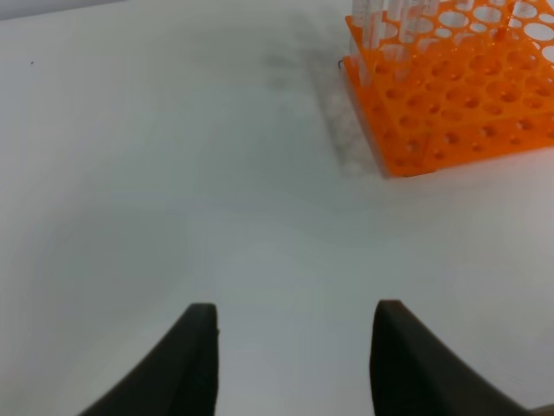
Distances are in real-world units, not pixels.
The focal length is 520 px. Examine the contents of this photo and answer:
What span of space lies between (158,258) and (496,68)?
29.5 cm

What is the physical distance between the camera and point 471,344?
32.6 cm

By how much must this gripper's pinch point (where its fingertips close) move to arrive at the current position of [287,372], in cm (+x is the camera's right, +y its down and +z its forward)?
(0.0, 6.7, 19.3)

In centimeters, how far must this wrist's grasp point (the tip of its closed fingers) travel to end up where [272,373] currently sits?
20.4

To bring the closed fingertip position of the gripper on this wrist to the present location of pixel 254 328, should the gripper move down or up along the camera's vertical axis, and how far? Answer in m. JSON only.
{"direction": "down", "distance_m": 0.044}

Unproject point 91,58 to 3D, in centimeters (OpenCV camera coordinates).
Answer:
(-18.2, -14.6, 50.8)

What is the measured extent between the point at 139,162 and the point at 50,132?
0.290 ft

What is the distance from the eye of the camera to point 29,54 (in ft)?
1.685

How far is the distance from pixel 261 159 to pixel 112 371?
0.341 metres

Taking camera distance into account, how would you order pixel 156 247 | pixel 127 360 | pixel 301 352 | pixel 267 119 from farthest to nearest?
pixel 267 119 → pixel 156 247 → pixel 301 352 → pixel 127 360

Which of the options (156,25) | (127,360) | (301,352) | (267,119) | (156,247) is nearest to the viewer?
(127,360)

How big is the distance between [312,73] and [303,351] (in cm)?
27.0

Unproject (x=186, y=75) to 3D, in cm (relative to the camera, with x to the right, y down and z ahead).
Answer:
(-8.8, -12.5, 48.9)

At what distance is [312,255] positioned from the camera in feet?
1.205

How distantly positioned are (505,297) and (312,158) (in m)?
0.174

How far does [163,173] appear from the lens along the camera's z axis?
0.417 metres

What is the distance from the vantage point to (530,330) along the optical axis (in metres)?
0.331

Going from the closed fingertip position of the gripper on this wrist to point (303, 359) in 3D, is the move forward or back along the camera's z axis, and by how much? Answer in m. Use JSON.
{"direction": "forward", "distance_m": 0.198}

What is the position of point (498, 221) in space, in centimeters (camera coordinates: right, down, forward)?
(15.7, 0.8, 38.3)

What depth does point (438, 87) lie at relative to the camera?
0.399 metres

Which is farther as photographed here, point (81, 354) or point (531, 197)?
point (531, 197)

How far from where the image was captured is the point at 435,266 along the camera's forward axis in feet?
1.182

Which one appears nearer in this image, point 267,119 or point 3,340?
point 3,340

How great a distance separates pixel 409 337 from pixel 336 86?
0.393m

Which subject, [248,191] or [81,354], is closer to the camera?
[81,354]

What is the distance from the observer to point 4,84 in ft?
1.597

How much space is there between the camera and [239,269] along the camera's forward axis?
361 mm
